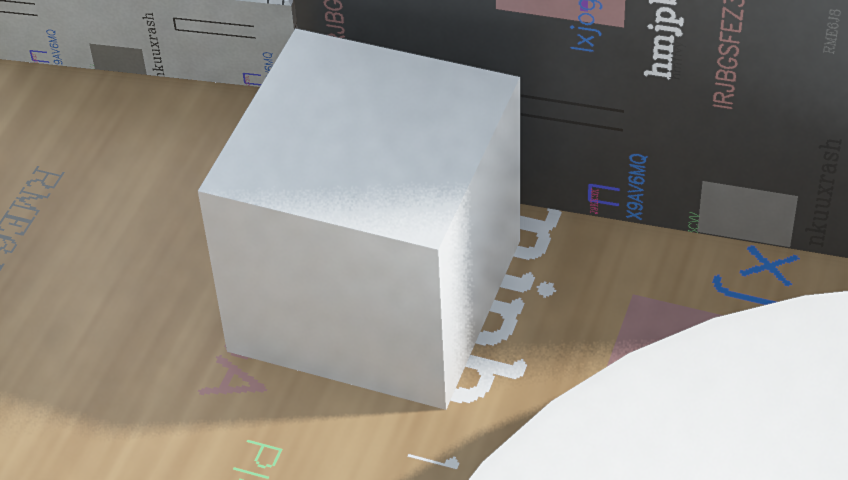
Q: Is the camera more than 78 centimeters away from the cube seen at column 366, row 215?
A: no
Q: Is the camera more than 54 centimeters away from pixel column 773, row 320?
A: no
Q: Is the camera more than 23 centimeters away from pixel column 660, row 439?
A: yes
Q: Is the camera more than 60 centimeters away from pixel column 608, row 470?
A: no
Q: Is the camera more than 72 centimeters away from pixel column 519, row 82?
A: no
